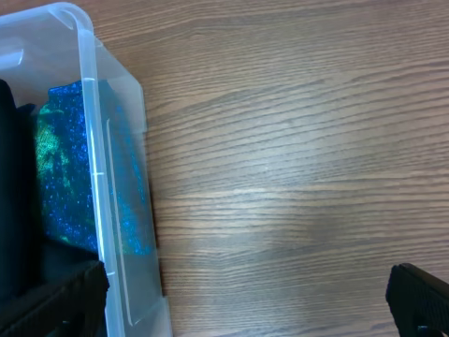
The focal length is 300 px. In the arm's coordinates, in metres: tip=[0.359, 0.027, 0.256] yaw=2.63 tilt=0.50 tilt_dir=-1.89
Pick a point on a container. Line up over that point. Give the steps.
Container: at (35, 47)
Spot straight below the gripper: (271, 210)
Offset right in the picture: about -0.232 m
Offset up in the picture: about 0.166 m
Picture right, in the arm's axes = (cos(yaw), sin(yaw)) = (cos(2.63), sin(2.63)) = (-0.872, 0.490)
Picture up, in the arm's axes = (-sin(yaw), cos(yaw)) = (-0.490, -0.872)
Move = offset right * picture right + offset up * picture up = -0.232 * (-0.872, 0.490) + 0.166 * (-0.490, -0.872) = (0.121, -0.258) m
Goal = tip + move = (0.359, 0.027) + (0.121, -0.258) = (0.480, -0.231) m
Distance to move = sqrt(0.121^2 + (-0.258)^2) = 0.285 m
Lined up before the move (within 0.02 m)? 0.285 >= 0.02, so no
